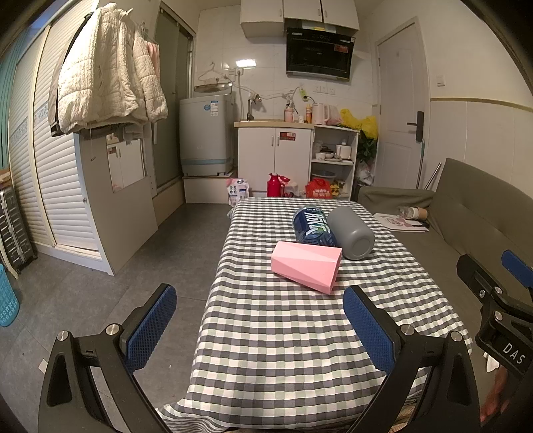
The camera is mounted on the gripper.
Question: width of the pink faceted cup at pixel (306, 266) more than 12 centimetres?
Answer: No

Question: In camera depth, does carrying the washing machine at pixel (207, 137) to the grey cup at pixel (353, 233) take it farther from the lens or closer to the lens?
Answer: Closer

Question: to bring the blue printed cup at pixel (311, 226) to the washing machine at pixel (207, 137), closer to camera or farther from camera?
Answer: Farther

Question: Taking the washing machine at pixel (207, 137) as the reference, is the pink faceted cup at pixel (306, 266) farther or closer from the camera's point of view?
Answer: Closer

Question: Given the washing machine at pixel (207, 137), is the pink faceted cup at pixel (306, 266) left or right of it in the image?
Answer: Right

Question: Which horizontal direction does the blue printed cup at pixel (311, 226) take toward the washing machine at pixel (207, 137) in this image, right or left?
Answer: Left

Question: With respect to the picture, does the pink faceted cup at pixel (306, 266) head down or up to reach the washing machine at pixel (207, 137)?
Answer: Up

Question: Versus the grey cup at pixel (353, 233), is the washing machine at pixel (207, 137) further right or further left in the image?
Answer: Left

